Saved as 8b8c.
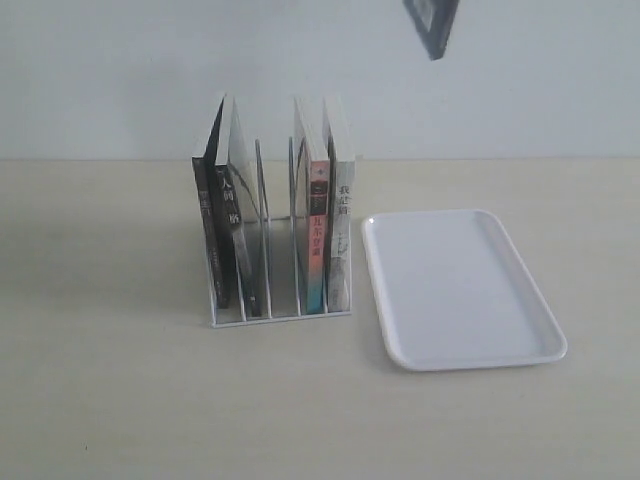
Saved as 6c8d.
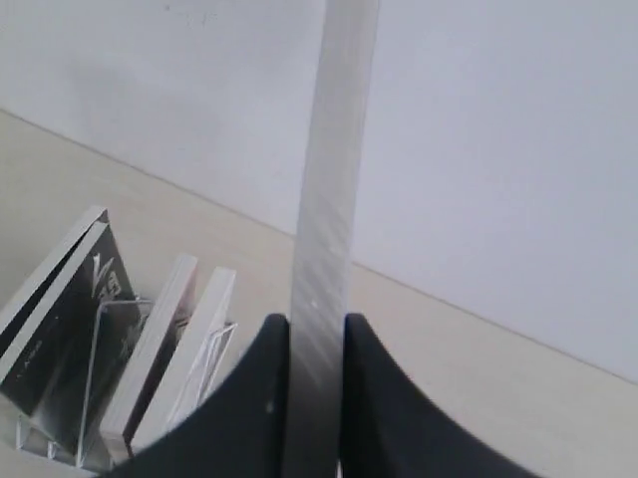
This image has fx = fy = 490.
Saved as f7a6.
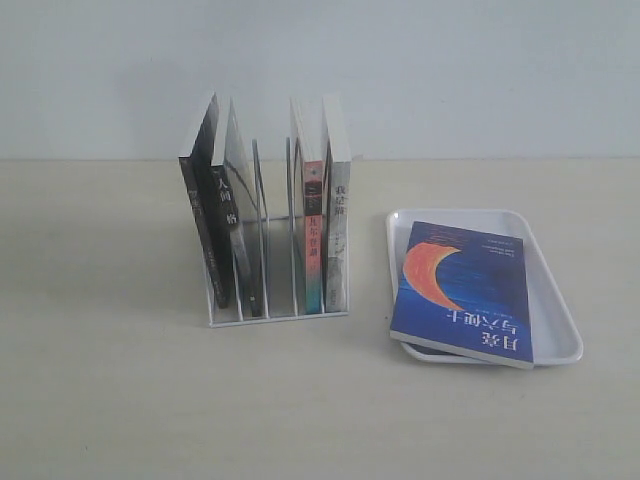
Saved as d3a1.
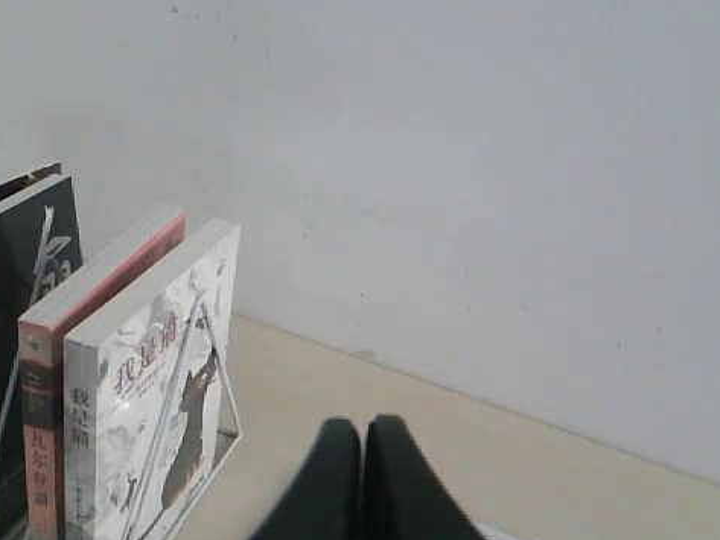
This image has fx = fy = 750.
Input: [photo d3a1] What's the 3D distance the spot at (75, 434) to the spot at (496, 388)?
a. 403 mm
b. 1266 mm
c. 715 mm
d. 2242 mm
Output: a. 403 mm
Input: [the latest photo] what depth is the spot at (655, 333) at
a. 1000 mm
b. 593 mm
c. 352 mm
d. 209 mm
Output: b. 593 mm
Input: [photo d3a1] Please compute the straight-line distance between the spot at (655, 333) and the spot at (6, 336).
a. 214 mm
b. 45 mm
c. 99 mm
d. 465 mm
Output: d. 465 mm
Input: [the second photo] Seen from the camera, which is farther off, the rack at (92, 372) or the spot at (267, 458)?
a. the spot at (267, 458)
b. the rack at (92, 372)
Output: b. the rack at (92, 372)
